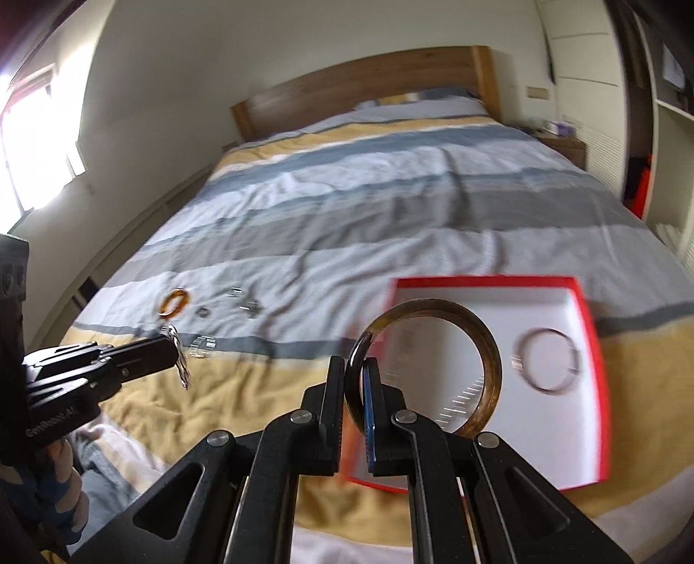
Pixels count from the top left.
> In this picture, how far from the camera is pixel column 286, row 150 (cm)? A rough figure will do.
128 centimetres
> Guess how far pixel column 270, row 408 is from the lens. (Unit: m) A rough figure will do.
0.25 metres
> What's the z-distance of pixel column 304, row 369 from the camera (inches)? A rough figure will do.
11 inches
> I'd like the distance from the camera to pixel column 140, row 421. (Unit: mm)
253 millimetres
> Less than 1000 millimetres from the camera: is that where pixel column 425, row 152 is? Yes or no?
yes
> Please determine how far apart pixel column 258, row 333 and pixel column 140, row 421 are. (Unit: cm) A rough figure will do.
23 centimetres
